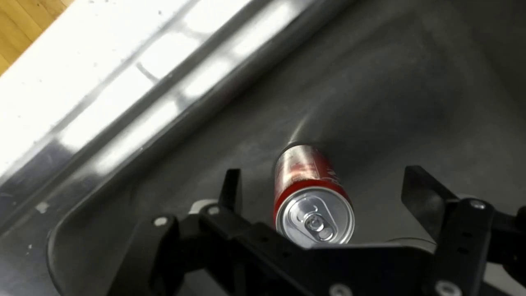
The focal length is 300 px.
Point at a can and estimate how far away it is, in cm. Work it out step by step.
Location: (313, 208)
Opposite edges: (274, 199), (345, 191)
Apparent span = √((345 − 274)² + (199 − 191)²) = 71 px
Actual span ≈ 5.1 cm
Depth = focal length × actual span / apparent span = 300 × 5.1 / 71 = 21.5 cm
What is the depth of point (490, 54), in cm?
24.9
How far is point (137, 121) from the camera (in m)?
0.17
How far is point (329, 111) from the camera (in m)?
0.29
